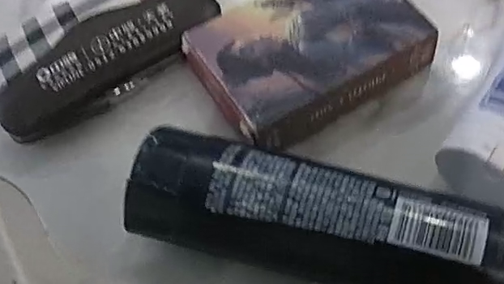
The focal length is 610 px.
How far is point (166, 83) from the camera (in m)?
0.25
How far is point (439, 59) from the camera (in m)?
0.24
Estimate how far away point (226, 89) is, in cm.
22.1
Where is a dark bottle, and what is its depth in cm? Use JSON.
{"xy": [324, 224], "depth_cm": 18.9}
